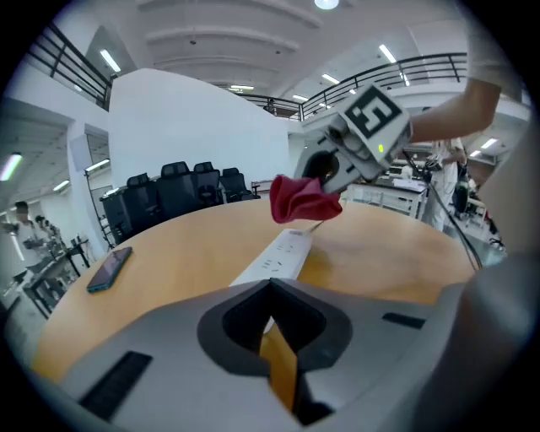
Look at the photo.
the cloth at (304, 199) distance from viewpoint (mm):
176
extra depth of the surface at (234, 177) over the strip at (278, 257) (mm):
2353
measured depth of the surface at (355, 135) (mm):
135
distance camera to the surface at (213, 225) (mm):
401
